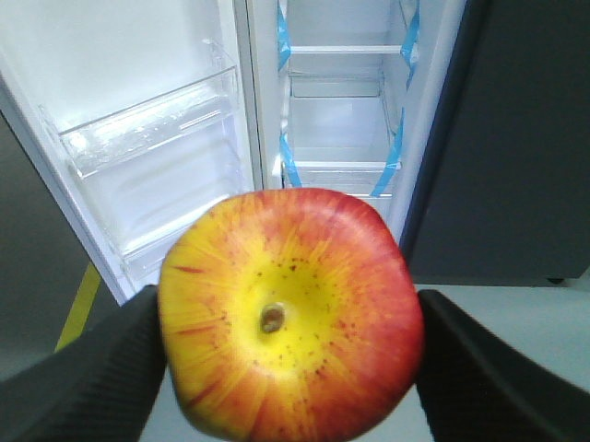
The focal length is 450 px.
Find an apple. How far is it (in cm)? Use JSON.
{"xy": [291, 313], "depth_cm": 10.5}
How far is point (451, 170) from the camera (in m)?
0.963
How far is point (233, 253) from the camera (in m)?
0.105
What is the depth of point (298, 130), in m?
1.311
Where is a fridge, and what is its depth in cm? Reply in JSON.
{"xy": [154, 110], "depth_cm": 65.7}
